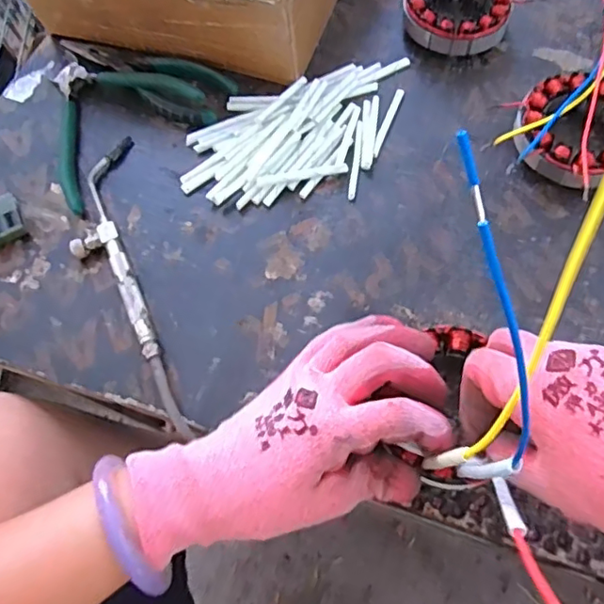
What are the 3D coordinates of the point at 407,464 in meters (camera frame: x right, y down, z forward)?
(0.057, 0.084, 0.313)

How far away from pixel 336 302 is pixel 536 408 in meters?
0.16

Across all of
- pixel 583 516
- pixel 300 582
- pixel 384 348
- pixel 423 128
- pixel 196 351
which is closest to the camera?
pixel 583 516

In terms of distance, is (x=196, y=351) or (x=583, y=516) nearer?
(x=583, y=516)

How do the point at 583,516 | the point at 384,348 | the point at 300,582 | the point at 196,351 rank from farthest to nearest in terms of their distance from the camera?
the point at 300,582 → the point at 196,351 → the point at 384,348 → the point at 583,516

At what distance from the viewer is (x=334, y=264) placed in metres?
0.39

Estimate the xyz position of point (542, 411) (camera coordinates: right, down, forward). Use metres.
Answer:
(0.102, 0.045, 0.244)

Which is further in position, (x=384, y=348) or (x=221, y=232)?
(x=221, y=232)

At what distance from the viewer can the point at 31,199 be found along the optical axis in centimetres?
43.1

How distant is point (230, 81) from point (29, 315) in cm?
22.4

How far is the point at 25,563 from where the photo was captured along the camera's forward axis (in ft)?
0.94

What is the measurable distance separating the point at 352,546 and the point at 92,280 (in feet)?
2.02

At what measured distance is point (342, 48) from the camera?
0.45 meters

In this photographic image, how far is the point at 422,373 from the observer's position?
310 mm

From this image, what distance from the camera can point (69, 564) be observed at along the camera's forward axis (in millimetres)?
293

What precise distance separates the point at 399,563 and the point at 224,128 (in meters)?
0.67

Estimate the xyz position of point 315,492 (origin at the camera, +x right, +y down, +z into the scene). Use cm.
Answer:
(0.8, 9.2, 30.0)

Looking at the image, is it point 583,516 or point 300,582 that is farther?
point 300,582

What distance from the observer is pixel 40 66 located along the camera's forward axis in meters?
0.47

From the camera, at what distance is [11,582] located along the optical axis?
0.927 ft

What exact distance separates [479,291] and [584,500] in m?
0.16

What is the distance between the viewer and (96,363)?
1.255 ft

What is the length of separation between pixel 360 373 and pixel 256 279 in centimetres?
12.0
